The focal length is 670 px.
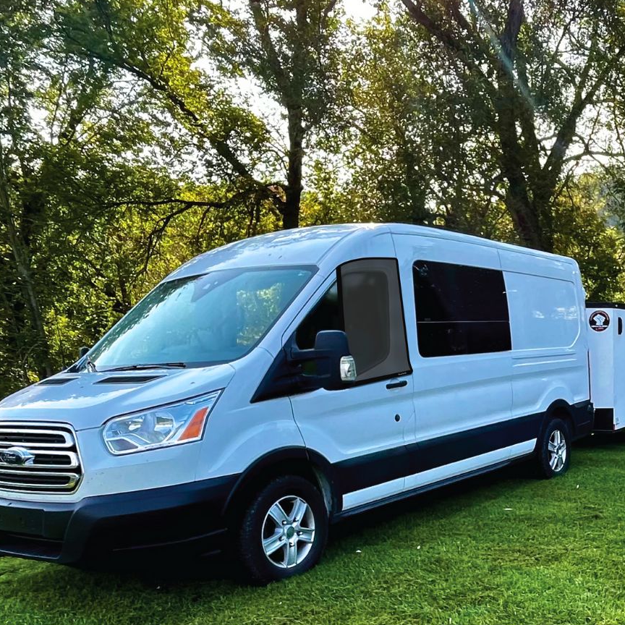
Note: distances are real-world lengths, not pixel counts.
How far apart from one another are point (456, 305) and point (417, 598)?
2.77 metres

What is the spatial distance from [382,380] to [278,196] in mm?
13330

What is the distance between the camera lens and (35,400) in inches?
166

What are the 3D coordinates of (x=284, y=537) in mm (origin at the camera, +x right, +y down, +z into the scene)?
(-177, 1429, 4261)

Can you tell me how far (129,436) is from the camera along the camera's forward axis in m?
3.81

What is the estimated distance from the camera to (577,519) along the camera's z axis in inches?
214

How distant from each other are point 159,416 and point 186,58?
51.8ft

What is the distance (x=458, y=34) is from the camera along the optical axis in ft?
46.7

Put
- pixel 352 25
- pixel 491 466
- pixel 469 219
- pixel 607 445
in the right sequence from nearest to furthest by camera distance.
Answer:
pixel 491 466, pixel 607 445, pixel 469 219, pixel 352 25

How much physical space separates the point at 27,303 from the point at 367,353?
1297cm

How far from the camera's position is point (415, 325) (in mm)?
5439

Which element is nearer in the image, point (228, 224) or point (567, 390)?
point (567, 390)

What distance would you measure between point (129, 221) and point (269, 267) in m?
13.4

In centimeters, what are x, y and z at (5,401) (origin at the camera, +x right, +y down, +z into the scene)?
(-204, 59, 446)

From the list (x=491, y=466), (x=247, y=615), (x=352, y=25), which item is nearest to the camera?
(x=247, y=615)

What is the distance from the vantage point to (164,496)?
377cm

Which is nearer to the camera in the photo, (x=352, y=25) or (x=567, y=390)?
(x=567, y=390)

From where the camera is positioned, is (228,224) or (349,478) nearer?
(349,478)

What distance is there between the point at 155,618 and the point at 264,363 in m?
1.60

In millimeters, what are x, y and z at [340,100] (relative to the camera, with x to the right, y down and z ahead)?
(612, -4670, 14803)

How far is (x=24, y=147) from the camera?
50.5ft

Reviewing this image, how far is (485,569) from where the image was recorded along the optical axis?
4320 mm

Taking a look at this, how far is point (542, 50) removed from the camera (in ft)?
42.2
